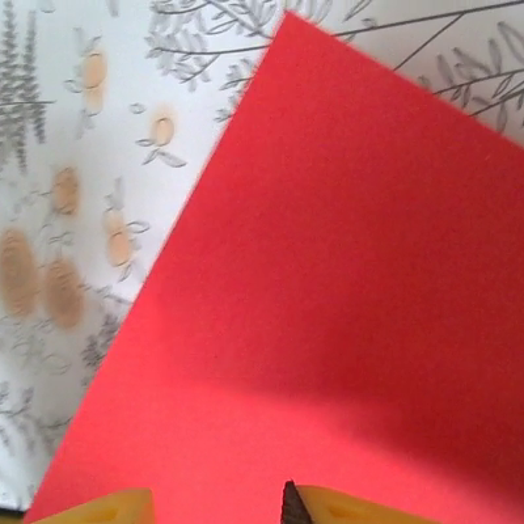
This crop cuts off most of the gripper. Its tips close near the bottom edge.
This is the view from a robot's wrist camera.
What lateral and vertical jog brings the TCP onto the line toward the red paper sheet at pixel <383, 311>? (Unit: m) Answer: 0.033 m right, then 0.028 m up
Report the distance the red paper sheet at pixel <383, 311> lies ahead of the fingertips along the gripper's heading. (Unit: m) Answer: around 0.025 m
